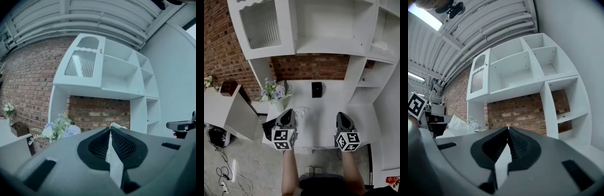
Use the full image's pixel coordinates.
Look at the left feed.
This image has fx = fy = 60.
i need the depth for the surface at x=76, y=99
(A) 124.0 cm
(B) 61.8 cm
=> B
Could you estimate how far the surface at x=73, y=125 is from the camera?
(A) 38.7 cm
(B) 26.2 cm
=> B
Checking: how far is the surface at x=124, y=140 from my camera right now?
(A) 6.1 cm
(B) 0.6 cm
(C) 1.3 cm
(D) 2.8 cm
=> A
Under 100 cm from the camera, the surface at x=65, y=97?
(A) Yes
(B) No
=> A
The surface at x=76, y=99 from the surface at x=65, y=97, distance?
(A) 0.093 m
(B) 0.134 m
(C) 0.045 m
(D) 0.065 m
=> B
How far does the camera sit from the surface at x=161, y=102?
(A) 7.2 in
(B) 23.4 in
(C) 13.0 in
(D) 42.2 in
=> B
